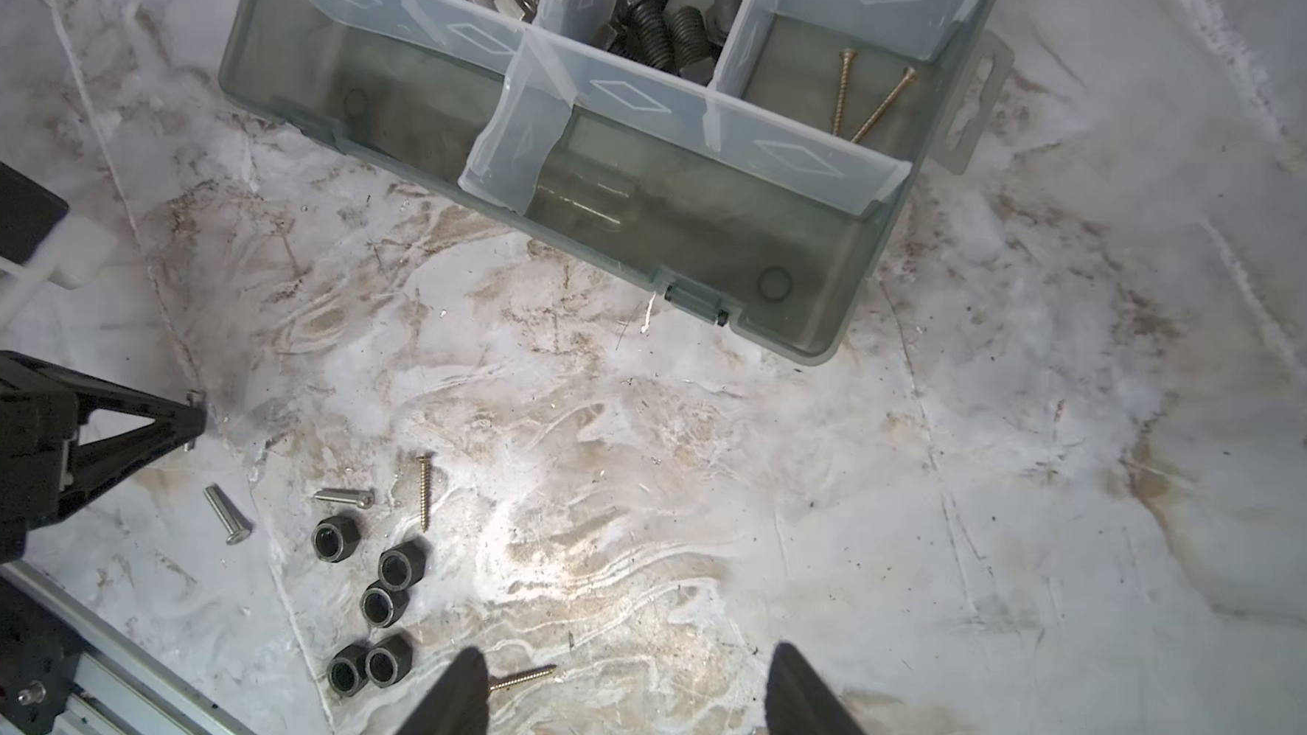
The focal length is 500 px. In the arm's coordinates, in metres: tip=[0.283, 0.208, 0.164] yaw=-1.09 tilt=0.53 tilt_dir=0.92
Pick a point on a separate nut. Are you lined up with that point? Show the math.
Separate nut: at (346, 667)
Spot straight below the gripper: (696, 506)
Offset right in the picture ~ -0.193 m
Offset up in the picture ~ -0.091 m
Picture right, in the arm's axes = (cos(yaw), sin(yaw)) = (cos(-1.09), sin(-1.09)) = (0.462, -0.887)
Picture up, in the arm's axes = (-sin(yaw), cos(yaw)) = (0.887, 0.462)
Move = offset right * picture right + offset up * picture up = -0.193 * (0.462, -0.887) + (-0.091) * (0.887, 0.462) = (-0.170, 0.129) m
New position = tip + move = (0.283, 0.208) + (-0.170, 0.129) = (0.113, 0.337) m
Length of the move = sqrt((-0.170)**2 + 0.129**2) = 0.213 m
Lined up (within 0.02 m)? 0.213 >= 0.02, so no
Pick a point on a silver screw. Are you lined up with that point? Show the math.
Silver screw: at (228, 514)
Spot straight below the gripper: (696, 506)
Offset right in the picture ~ -0.273 m
Offset up in the picture ~ -0.015 m
Picture right, in the arm's axes = (cos(yaw), sin(yaw)) = (cos(-1.09), sin(-1.09)) = (0.462, -0.887)
Picture up, in the arm's axes = (-sin(yaw), cos(yaw)) = (0.887, 0.462)
Move = offset right * picture right + offset up * picture up = -0.273 * (0.462, -0.887) + (-0.015) * (0.887, 0.462) = (-0.139, 0.235) m
New position = tip + move = (0.283, 0.208) + (-0.139, 0.235) = (0.144, 0.443) m
Length of the move = sqrt((-0.139)**2 + 0.235**2) = 0.273 m
Lined up (within 0.02 m)? 0.273 >= 0.02, so no
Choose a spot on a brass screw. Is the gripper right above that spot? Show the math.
Brass screw: at (911, 74)
Spot straight below the gripper: (696, 506)
Offset right in the picture ~ 0.092 m
Offset up in the picture ~ 0.176 m
Picture right, in the arm's axes = (cos(yaw), sin(yaw)) = (cos(-1.09), sin(-1.09)) = (0.462, -0.887)
Picture up, in the arm's axes = (-sin(yaw), cos(yaw)) = (0.887, 0.462)
Move = offset right * picture right + offset up * picture up = 0.092 * (0.462, -0.887) + 0.176 * (0.887, 0.462) = (0.199, 0.000) m
New position = tip + move = (0.283, 0.208) + (0.199, 0.000) = (0.482, 0.208) m
Length of the move = sqrt(0.199**2 + 0.000**2) = 0.199 m
Lined up (within 0.02 m)? 0.199 >= 0.02, so no
